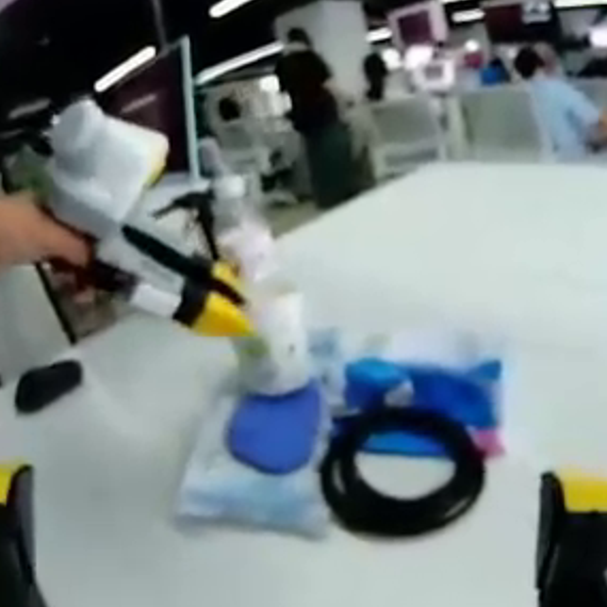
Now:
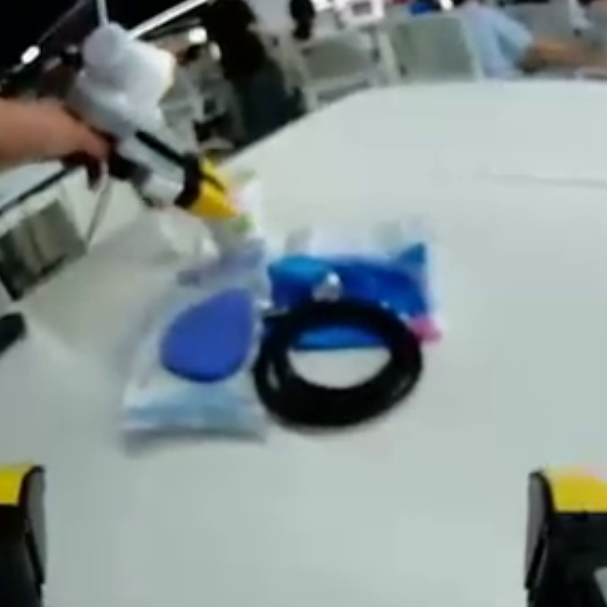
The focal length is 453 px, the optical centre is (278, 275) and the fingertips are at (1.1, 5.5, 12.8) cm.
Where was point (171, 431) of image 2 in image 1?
[231, 520]
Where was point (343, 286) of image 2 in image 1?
[416, 394]
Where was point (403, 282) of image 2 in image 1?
[475, 394]
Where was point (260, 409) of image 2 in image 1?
[324, 510]
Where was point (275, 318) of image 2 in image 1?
[346, 418]
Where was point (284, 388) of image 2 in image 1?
[349, 492]
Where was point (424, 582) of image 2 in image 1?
out of view
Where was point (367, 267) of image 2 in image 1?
[441, 376]
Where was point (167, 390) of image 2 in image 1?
[230, 478]
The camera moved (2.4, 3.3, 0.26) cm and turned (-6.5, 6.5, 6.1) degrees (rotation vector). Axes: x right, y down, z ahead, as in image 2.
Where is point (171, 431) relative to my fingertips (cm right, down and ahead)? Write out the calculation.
Match in image 1: (231, 520)
Lens distortion: too large to triangulate
Depth ≈ 28.7 cm
Right of the camera ≈ -7.3 cm
Down from the camera ≈ 10.5 cm
Offset = (right, down, depth) - fingertips = (-7.3, 10.5, 28.7) - (1.1, 5.5, 12.8) = (-8.4, 5.0, 15.9) cm
Between the fingers? no
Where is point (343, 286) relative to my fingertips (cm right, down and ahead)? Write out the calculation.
Match in image 1: (416, 394)
Lens distortion: too large to triangulate
Depth ≈ 33.3 cm
Right of the camera = (x - centre x) · depth / focal length = (343 - 278) · 33.3 / 453 = 4.8 cm
Down from the camera = (y - centre y) · depth / focal length = (286 - 275) · 33.3 / 453 = 0.8 cm
Offset = (right, down, depth) - fingertips = (4.8, 0.8, 33.3) - (1.1, 5.5, 12.8) = (3.7, -4.7, 20.5) cm
Between the fingers? no
